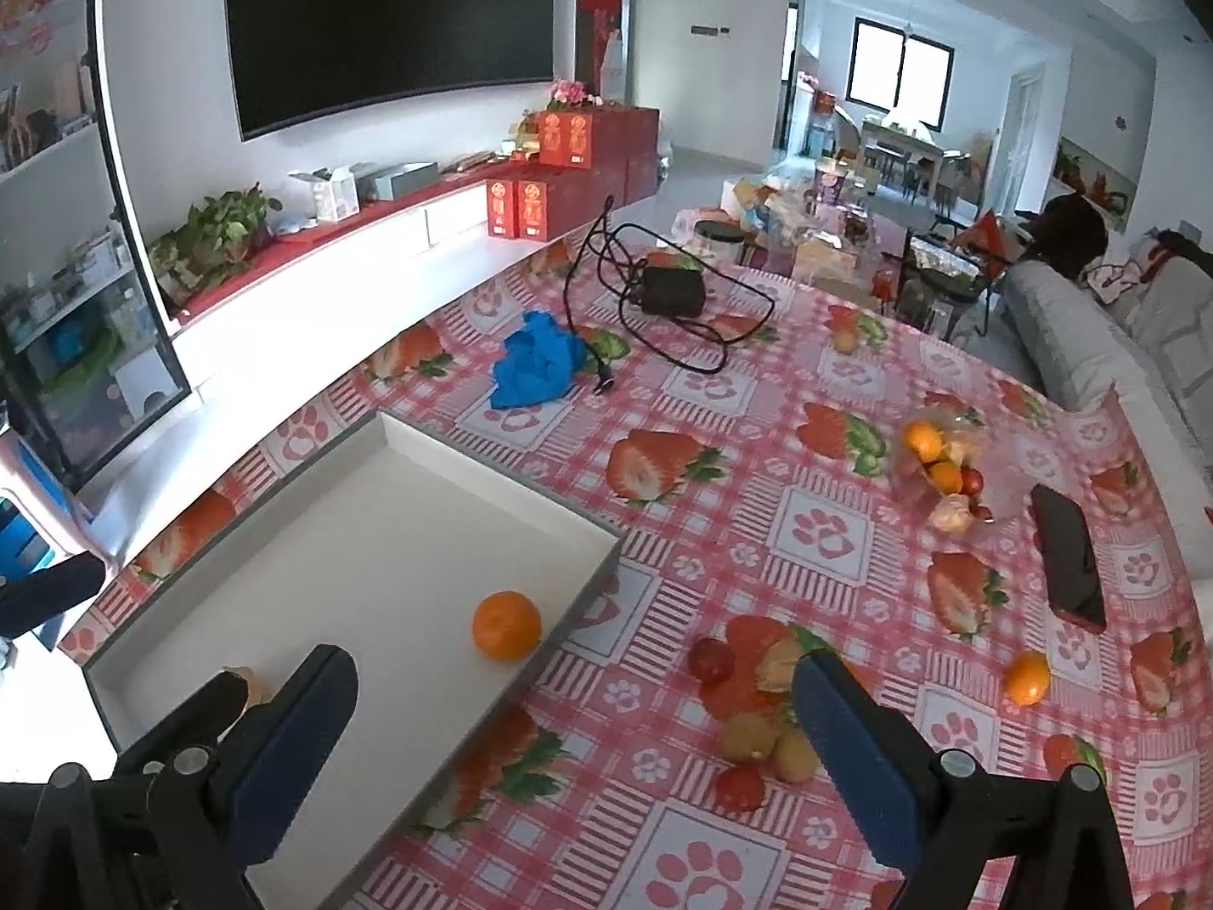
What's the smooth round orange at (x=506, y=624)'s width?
36 millimeters

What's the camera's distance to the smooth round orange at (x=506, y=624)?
253 millimeters

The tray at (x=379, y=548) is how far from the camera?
318 millimeters

